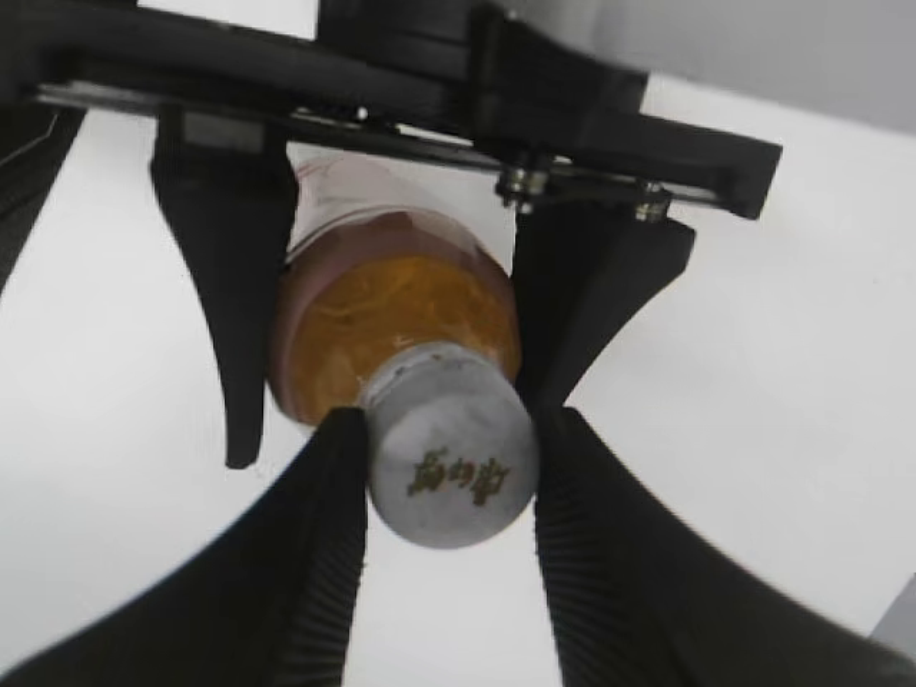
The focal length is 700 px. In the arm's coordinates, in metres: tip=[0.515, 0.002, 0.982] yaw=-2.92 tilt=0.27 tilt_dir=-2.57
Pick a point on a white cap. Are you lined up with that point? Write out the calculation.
White cap: pixel (450, 461)
Going straight down, the gripper lands at: (454, 464)
Error right in the image ≈ -0.003 m
Error up in the image ≈ 0.008 m
Image right, in the arm's axes = (cos(yaw), sin(yaw)) = (cos(-2.92), sin(-2.92)) = (-0.976, -0.220)
Image up, in the arm's axes = (-sin(yaw), cos(yaw)) = (0.220, -0.976)
Move = error right * image right + error up * image up = -0.003 * (-0.976, -0.220) + 0.008 * (0.220, -0.976) = (0.005, -0.007) m
Goal = tip + move = (0.515, 0.002) + (0.005, -0.007) = (0.520, -0.005) m
Length of the move = sqrt(0.005^2 + (-0.007)^2) = 0.009 m
Lined up (within 0.02 m)? 0.009 < 0.02, so yes
